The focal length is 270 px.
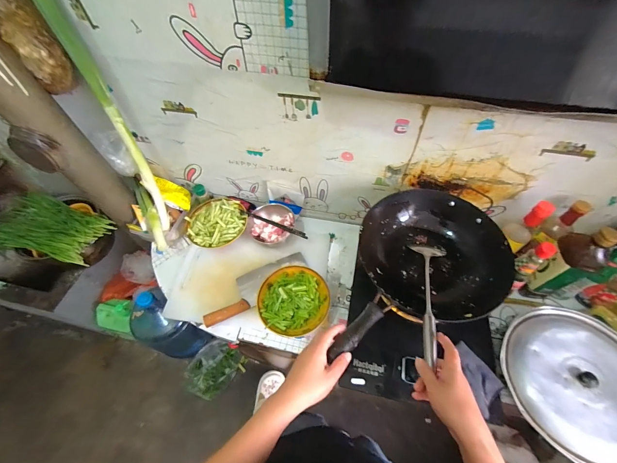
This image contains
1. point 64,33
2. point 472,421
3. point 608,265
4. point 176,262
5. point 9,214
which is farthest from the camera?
point 9,214

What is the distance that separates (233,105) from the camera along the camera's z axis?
26.22 inches

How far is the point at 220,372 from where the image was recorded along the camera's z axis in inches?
48.90

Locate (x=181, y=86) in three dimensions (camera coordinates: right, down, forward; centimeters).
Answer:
(-30.9, -35.3, 65.8)

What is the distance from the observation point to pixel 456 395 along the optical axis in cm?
35.6

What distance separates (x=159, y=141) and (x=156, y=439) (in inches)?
47.26

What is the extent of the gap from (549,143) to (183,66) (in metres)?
0.810

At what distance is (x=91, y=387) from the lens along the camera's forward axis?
1.286 m

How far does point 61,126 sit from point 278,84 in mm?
547

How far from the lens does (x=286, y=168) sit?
790mm

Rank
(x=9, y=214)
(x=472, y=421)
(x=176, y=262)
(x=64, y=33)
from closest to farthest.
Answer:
(x=472, y=421), (x=64, y=33), (x=176, y=262), (x=9, y=214)

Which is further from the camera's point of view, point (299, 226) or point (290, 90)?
point (299, 226)

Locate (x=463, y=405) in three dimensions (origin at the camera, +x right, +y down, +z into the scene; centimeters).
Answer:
(19.9, 22.2, 34.8)

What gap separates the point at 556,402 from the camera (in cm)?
53.1

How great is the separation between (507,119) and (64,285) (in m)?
1.655

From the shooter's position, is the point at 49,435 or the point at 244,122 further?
the point at 49,435

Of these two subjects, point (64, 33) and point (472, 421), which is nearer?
point (472, 421)

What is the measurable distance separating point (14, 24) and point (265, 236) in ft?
2.236

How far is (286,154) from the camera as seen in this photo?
748 millimetres

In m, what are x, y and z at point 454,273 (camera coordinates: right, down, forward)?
(0.354, 0.101, 0.655)

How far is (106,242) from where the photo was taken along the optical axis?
1.175 metres

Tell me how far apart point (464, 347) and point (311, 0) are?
2.369 ft

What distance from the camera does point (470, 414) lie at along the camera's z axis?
13.40 inches
